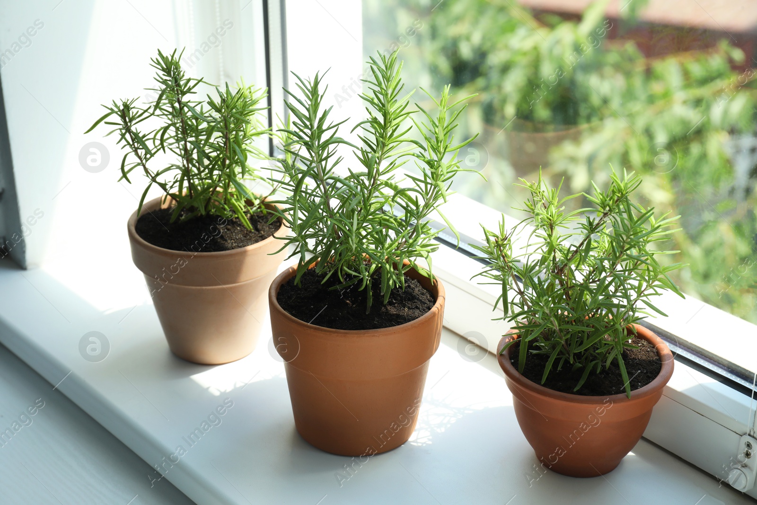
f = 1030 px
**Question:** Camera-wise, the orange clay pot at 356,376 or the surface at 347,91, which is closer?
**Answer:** The closer one is the orange clay pot at 356,376.

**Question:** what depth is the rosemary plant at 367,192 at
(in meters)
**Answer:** Maybe 0.752 meters.

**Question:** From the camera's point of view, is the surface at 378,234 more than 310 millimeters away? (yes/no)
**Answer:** Yes.

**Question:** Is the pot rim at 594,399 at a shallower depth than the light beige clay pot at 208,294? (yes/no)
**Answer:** Yes.

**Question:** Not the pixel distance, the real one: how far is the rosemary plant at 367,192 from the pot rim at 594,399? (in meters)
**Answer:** ~0.217 meters

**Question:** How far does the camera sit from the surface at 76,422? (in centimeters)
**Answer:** 87.1 centimeters.

